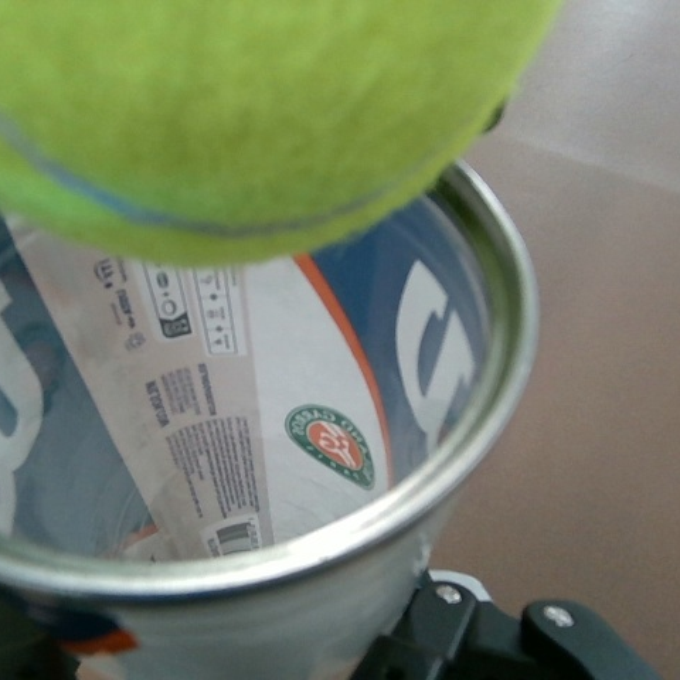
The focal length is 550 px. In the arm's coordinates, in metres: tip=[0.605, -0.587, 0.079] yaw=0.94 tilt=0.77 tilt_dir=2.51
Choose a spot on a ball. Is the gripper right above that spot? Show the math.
Ball: pixel (208, 115)
Spot straight below the gripper: (247, 553)
Error right in the image ≈ 0.005 m, after correcting for the viewing angle (in raw pixels, the point is left of the landing spot)
Error up in the image ≈ 0.004 m
Image right, in the arm's axes = (cos(yaw), sin(yaw)) = (cos(0.94), sin(0.94)) = (0.590, 0.808)
Image up, in the arm's axes = (-sin(yaw), cos(yaw)) = (-0.808, 0.590)
Move = error right × image right + error up × image up = 0.005 × (0.590, 0.808) + 0.004 × (-0.808, 0.590) = (0.000, 0.006) m
New position = tip + move = (0.605, -0.587) + (0.000, 0.006) = (0.605, -0.581) m
Length of the move = √(0.000² + 0.006²) = 0.006 m
Lined up (within 0.02 m)? 0.006 < 0.02, so yes
